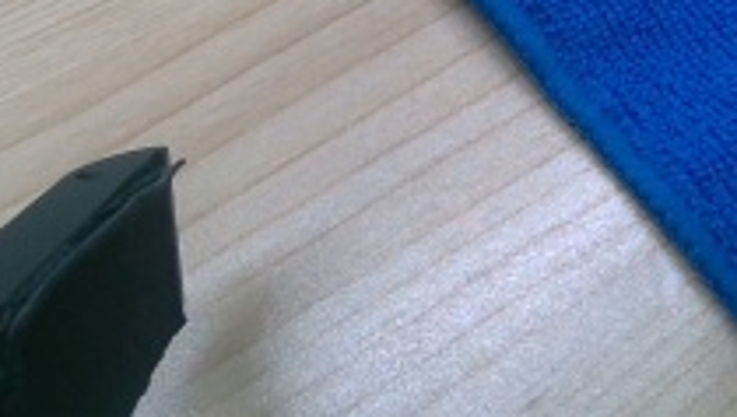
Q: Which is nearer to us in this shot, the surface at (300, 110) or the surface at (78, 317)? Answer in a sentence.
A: Of the surface at (300, 110) and the surface at (78, 317), nearest the camera position is the surface at (78, 317).
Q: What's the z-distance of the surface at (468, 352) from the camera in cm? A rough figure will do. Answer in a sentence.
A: In this image, the depth of the surface at (468, 352) is roughly 11cm.
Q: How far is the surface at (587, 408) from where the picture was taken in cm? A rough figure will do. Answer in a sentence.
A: The distance between the lens and the surface at (587, 408) is 11cm.
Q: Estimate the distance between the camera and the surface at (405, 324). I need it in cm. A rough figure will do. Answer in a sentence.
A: Along the camera's viewing axis, the surface at (405, 324) is 11cm out.
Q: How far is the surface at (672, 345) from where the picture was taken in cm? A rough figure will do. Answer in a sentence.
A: The depth of the surface at (672, 345) is 11cm.
